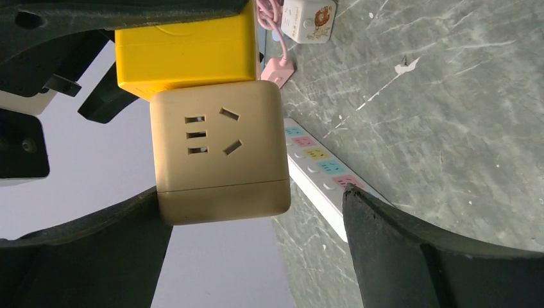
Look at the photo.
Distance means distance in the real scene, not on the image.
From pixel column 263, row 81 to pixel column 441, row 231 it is 8.4 cm.
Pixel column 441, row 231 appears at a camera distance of 8.6 cm.
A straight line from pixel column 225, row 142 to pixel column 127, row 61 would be 5.2 cm long.
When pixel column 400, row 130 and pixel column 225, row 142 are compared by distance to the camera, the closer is pixel column 225, row 142.
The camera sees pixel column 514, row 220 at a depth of 22.6 cm.
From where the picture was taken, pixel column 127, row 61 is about 11.2 cm away.
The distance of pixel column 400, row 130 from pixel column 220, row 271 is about 58.8 cm.
